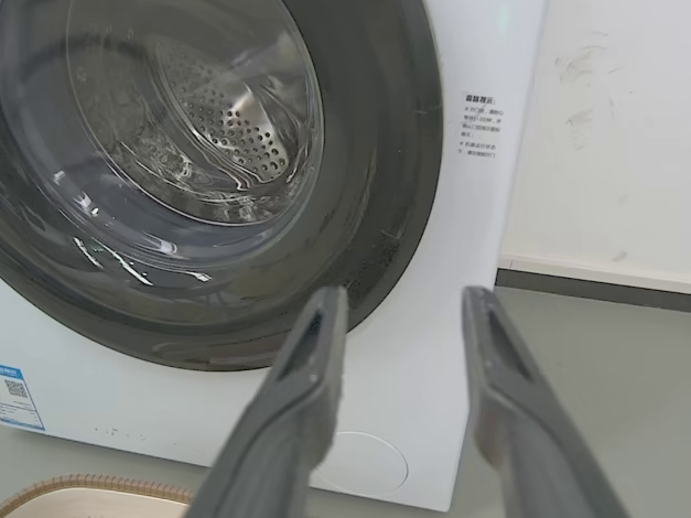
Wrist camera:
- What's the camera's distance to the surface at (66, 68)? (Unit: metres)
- I'd estimate 0.532 metres.
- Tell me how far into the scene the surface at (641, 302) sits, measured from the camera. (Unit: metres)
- The depth is 1.076 metres.
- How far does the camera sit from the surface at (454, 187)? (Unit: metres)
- Looks like 0.439 metres.
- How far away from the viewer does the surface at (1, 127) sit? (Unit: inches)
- Around 20.8 inches.
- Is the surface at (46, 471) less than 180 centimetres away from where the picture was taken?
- Yes.
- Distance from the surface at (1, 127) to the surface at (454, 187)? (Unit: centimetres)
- Around 42.1 centimetres.
